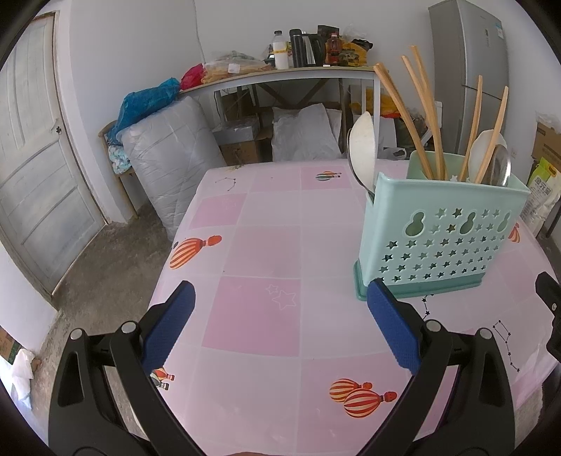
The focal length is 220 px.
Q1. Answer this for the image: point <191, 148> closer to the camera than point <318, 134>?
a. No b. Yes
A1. b

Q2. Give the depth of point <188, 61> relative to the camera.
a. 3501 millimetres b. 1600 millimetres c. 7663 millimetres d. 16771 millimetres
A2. b

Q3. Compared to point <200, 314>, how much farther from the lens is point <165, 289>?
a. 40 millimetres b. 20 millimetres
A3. a

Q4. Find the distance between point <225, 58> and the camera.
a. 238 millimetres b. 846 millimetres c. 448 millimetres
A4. b

